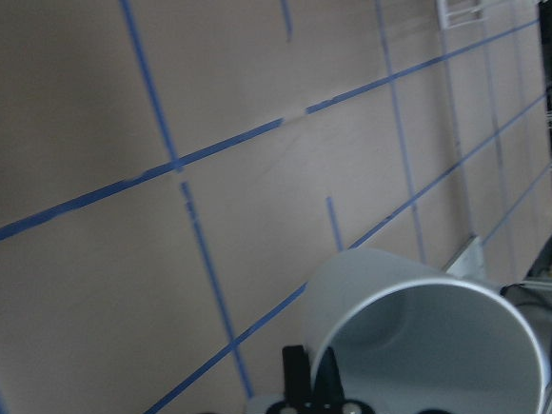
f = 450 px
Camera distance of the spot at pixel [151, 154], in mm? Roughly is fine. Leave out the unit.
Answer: 461
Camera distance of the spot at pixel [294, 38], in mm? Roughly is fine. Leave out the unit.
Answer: 570
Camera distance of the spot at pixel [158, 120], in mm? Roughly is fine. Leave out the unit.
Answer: 463
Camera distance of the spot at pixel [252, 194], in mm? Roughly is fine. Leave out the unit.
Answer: 549
